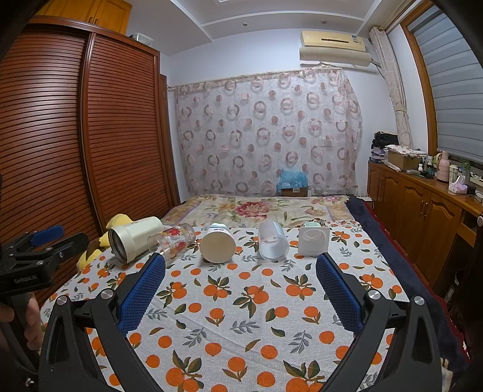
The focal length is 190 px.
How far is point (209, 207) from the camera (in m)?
1.444
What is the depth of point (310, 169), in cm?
209.1
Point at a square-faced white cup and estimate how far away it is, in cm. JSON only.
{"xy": [313, 244], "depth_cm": 34.6}
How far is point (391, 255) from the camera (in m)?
0.644
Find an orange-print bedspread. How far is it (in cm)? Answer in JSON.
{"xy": [247, 317], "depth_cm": 23.0}
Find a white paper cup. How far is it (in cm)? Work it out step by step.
Position in the image: (218, 246)
Edge pixels: (199, 249), (233, 238)
Span in the image = sqrt((233 - 199)^2 + (249 - 238)^2) = 36 px
True span ≈ 7.1 cm
Distance = focal length * true span / span in the image = 190 * 7.1 / 36 = 37.5 cm
